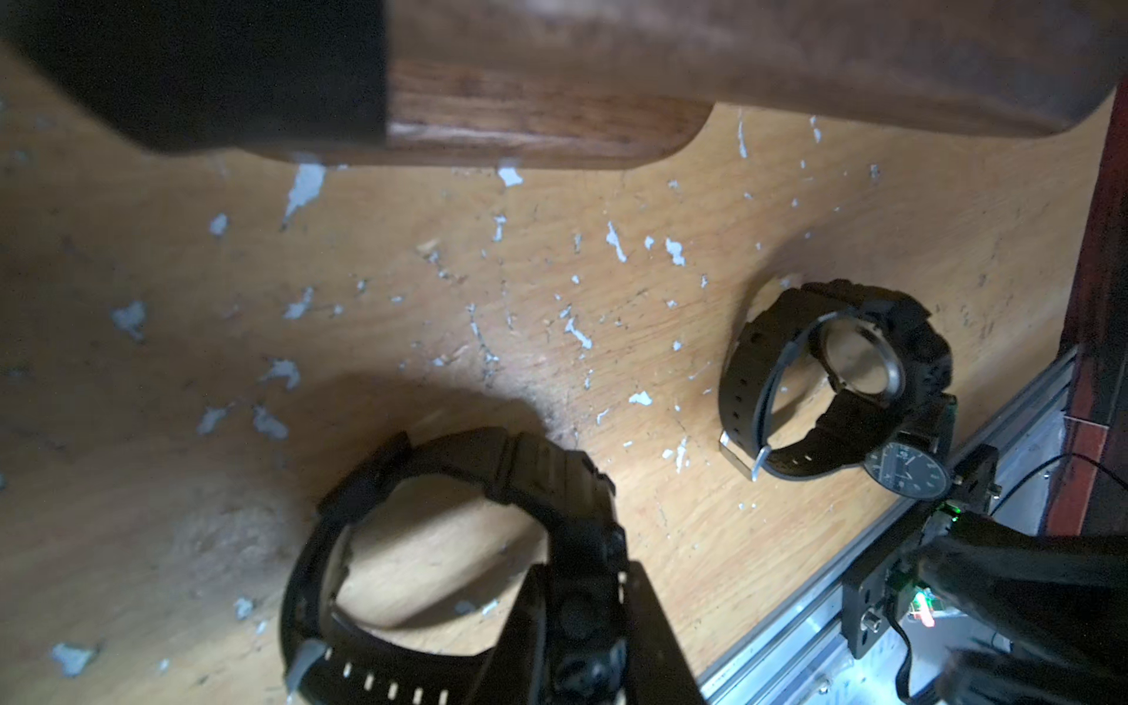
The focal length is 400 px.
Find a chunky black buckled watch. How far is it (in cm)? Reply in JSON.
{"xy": [863, 329], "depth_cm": 14.8}
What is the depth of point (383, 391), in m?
0.101
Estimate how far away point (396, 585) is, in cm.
11.5
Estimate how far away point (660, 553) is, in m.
0.167
